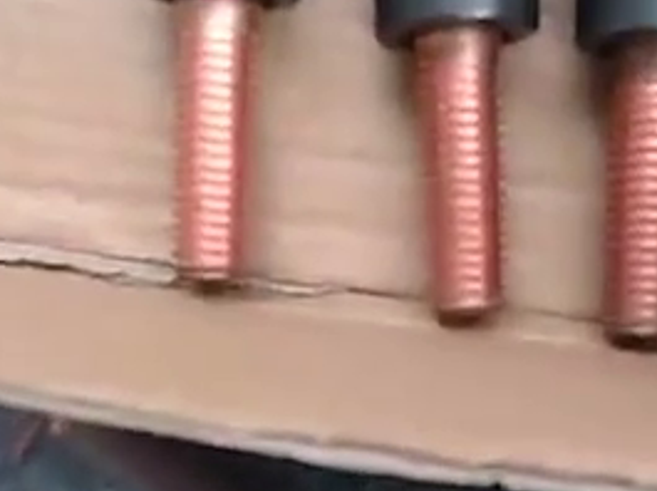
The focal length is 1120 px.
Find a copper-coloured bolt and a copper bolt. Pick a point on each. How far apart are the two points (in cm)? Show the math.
Copper-coloured bolt: at (653, 105), depth: about 11.3 cm
Copper bolt: at (454, 63), depth: about 11.4 cm
Offset across the image: about 2.0 cm
Depth offset = 11.4 - 11.3 = 0.1 cm
Total distance = sqrt(offset across the image^2 + depth offset^2) = sqrt(2.0^2 + 0.1^2) = 2.0 cm
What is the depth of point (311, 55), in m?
0.125
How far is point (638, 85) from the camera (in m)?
0.113
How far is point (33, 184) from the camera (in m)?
0.129
